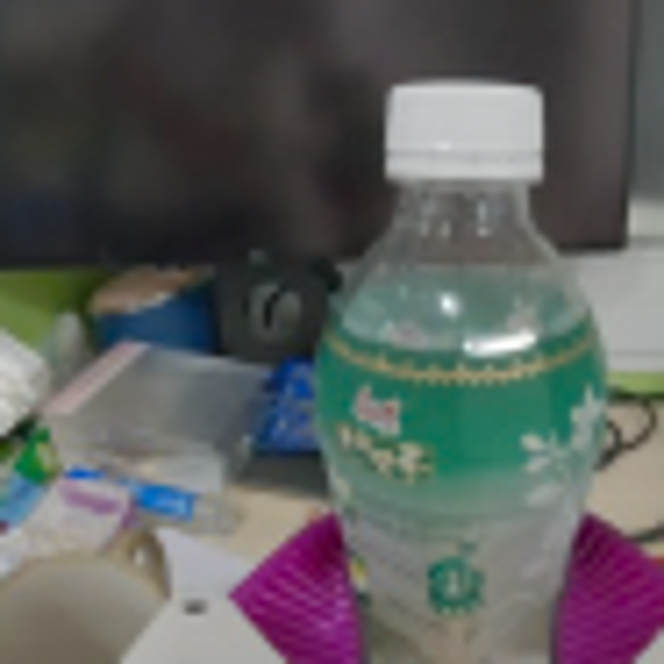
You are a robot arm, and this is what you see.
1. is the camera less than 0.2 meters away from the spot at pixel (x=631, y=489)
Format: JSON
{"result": false}
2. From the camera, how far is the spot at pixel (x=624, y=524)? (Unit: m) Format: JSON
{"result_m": 0.372}
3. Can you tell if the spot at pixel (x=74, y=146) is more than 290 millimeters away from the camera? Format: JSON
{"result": true}
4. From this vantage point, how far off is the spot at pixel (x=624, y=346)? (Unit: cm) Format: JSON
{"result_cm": 51.1}
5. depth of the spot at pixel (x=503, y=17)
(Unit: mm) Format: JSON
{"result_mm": 384}
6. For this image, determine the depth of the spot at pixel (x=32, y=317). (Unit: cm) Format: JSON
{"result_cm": 55.5}
